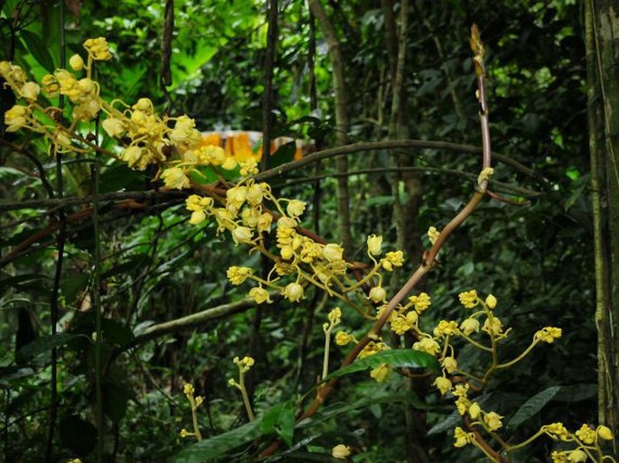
(1) What is the distance between the camera and the cluster of yellow buds at <240, 383>? Measure in centimetres.
Solution: 152
(2) Depth reading at the green leaf at <391, 361>? Measure in centimetres.
Solution: 139
(3) I'd like the distance from the camera to the small branch fork at <431, 253>. Measure in centimetres.
Solution: 159
(4) What would the cluster of yellow buds at <240, 383> measure tip to tip? Measure in centimetres.
Solution: 9
